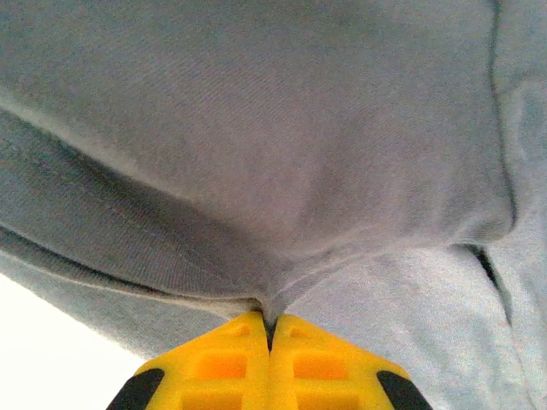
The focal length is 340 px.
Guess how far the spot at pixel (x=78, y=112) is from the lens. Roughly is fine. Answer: The spot at pixel (x=78, y=112) has a depth from the camera of 8 centimetres.
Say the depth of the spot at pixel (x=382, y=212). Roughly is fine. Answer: The z-distance from the camera to the spot at pixel (x=382, y=212) is 11 centimetres.
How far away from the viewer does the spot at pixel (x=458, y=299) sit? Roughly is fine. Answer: In this image, the depth of the spot at pixel (x=458, y=299) is roughly 16 centimetres.
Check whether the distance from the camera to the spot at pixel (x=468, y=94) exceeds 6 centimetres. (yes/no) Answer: yes
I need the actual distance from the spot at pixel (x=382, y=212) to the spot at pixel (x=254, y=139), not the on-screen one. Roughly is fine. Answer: A straight line from the spot at pixel (x=382, y=212) to the spot at pixel (x=254, y=139) would be 5 centimetres long.
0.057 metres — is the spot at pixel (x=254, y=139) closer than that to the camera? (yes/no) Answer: no
